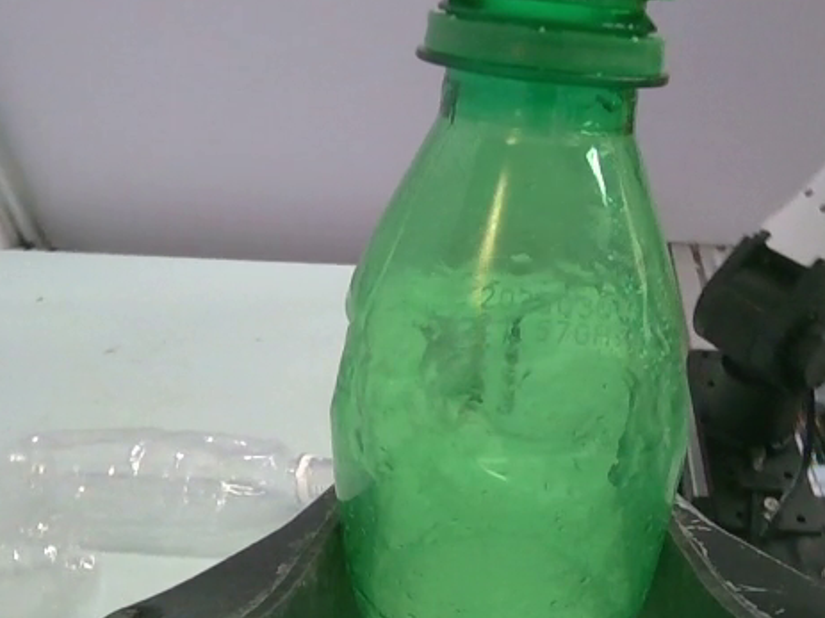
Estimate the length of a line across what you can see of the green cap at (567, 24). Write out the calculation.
Physical size ≈ 2.8 cm
Edge pixels: (430, 17), (654, 29)
Apparent size = √((654 - 430)² + (29 - 17)²) = 224 px
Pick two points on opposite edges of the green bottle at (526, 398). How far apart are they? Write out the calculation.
Physical size ≈ 5.4 cm
Edge pixels: (335, 398), (686, 398)
Apparent size = 686 - 335 = 351 px
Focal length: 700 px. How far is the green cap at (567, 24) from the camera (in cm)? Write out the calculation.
Distance = focal length × physical size / apparent size = 700 × 2.8 / 224 = 8.7 cm
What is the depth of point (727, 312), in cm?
44.3
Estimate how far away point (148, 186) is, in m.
0.767
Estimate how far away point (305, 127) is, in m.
0.715
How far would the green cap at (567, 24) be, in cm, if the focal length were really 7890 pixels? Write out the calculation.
Distance = focal length × physical size / apparent size = 7890 × 2.8 / 224 = 98.6 cm
